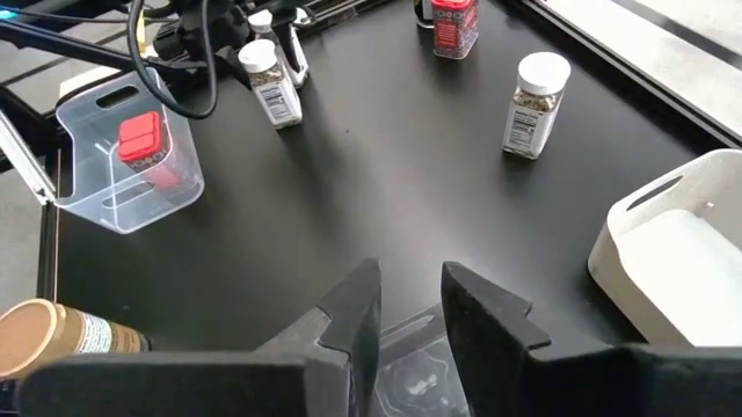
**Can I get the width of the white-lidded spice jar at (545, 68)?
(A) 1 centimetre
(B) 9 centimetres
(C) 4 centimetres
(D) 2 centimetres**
C

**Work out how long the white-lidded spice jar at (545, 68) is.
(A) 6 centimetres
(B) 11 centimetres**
B

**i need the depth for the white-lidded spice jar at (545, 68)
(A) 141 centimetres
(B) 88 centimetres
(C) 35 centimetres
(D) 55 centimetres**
C

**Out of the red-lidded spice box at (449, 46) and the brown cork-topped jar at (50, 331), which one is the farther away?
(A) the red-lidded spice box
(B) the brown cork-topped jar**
A

